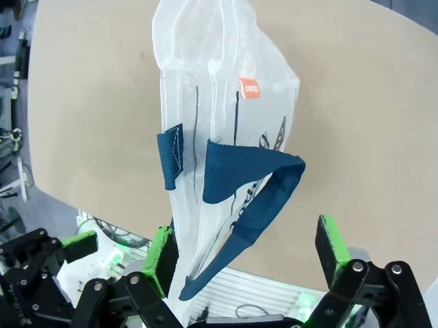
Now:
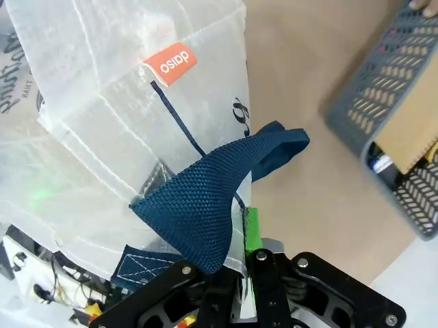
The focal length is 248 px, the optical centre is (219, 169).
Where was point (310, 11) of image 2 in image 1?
[350, 72]
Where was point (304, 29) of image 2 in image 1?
[348, 89]
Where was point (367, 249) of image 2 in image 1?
[421, 259]
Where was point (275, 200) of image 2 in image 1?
[342, 234]
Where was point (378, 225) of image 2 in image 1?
[428, 237]
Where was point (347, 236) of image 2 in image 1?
[403, 252]
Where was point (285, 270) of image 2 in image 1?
on the gripper
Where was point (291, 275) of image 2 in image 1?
on the gripper
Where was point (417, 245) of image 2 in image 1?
out of view
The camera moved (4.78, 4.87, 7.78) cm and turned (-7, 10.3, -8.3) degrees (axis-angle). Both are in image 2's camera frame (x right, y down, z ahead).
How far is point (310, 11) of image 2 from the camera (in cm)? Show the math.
Match in image 1: (350, 72)
Lens distortion: too large to triangulate
Estimated depth ~ 28.3 cm
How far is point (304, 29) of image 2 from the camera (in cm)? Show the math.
Match in image 1: (348, 89)
Lens distortion: too large to triangulate
Estimated depth ~ 29.6 cm
